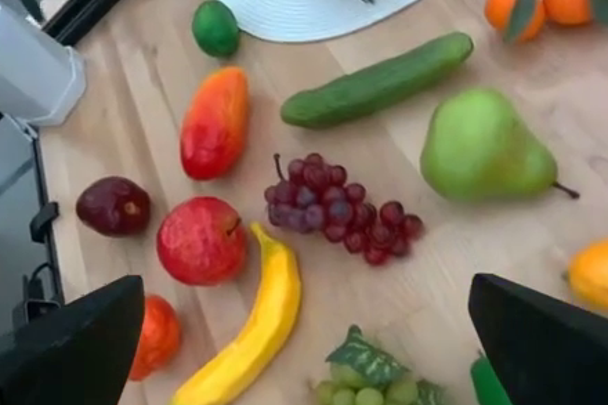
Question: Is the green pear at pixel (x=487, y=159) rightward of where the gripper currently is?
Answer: Yes.

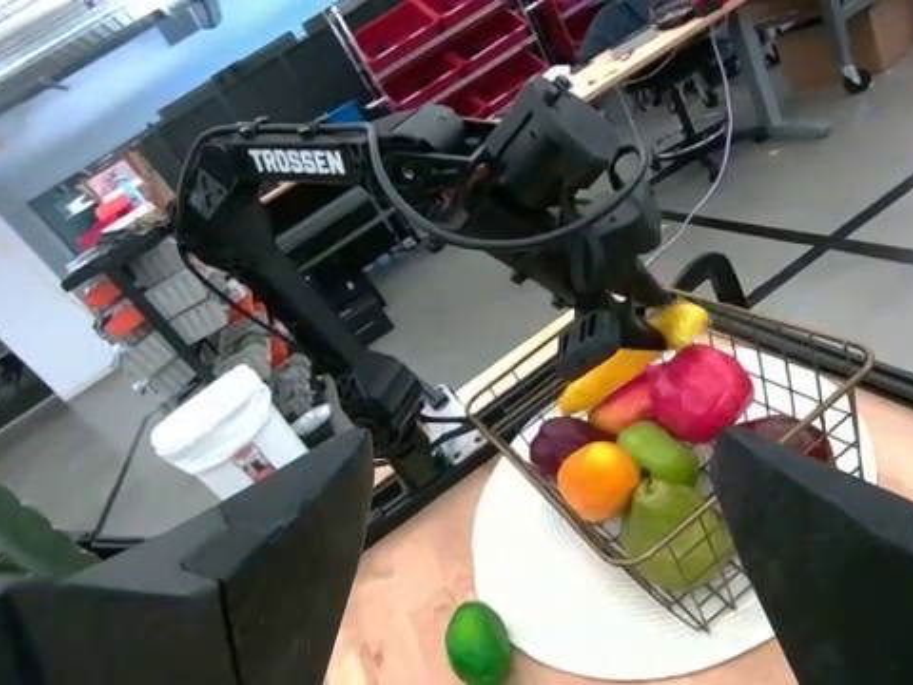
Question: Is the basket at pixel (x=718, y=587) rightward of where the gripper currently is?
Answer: Yes.

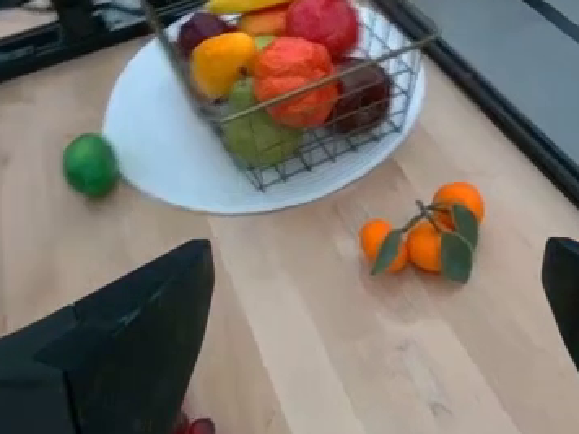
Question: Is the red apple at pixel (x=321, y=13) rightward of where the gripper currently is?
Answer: No.

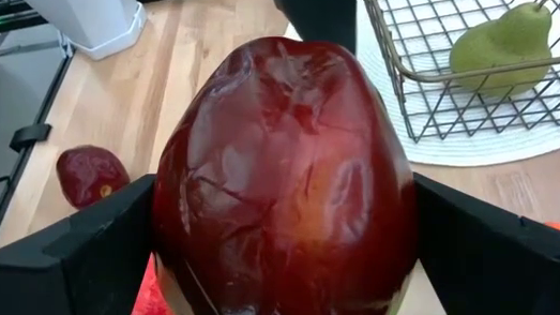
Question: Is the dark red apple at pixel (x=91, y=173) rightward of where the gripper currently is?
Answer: No.

